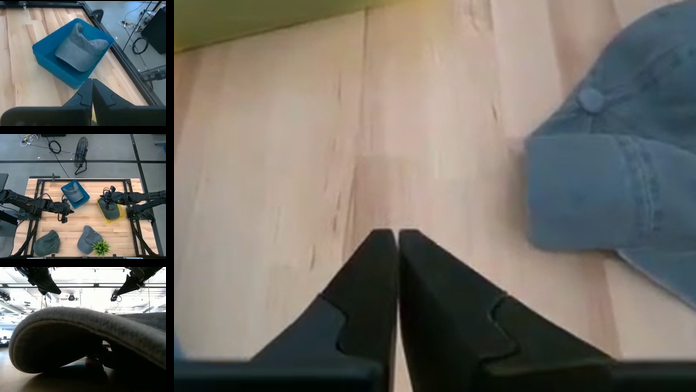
**In this image, is the spot at 689,245 over 20 centimetres away from the camera?**
Yes.

**Please tell me the depth of the spot at 344,245 as seen from the camera. Tell me briefly.**
Maybe 30.2 centimetres.

**Camera distance of the spot at 333,45? Tell me briefly.**
About 37.0 centimetres from the camera.

**Pick the nearer of the spot at 509,324 and the spot at 450,2. Answer in a sentence.**
I'd say the spot at 509,324.

**I need the actual distance from the spot at 502,82 to the spot at 450,2, not the on-screen one. Tell me briefly.**
8.2 centimetres or so.

**Which one is less deep in the scene, the spot at 266,222 or the spot at 502,82? Answer in a sentence.**
The spot at 266,222 is closest.

**In the actual world, the spot at 344,245 is how far from the spot at 333,45? Tell me briefly.**
~15.2 centimetres

